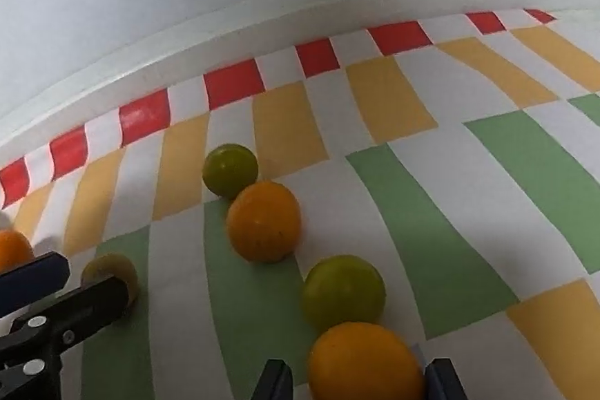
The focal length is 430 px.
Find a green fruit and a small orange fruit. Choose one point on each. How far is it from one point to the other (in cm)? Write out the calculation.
Green fruit: at (342, 291), depth ≈ 13.6 cm
Small orange fruit: at (7, 250), depth ≈ 17.6 cm
Gap across the image ≈ 18.8 cm
Depth gap = 17.6 - 13.6 = 4.0 cm
Distance = √(gap across the image² + depth gap²) = √(18.8² + 4.0²) = 19.2 cm
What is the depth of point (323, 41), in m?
0.30
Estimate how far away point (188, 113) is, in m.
0.28
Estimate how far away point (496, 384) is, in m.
0.13
